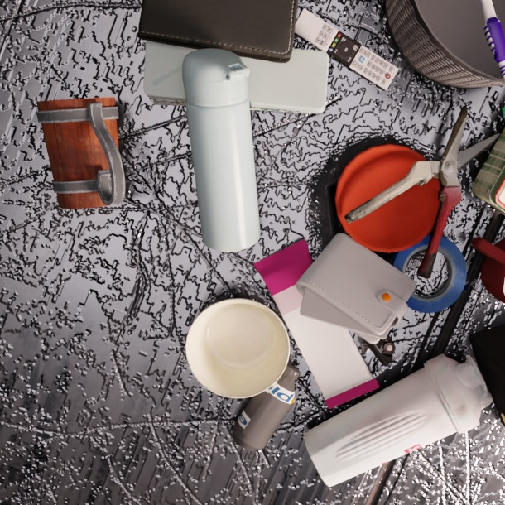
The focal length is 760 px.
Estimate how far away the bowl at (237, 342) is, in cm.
87.6
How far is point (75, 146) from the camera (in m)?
0.761
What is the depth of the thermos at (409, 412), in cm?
90.4
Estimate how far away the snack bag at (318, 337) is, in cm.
89.5
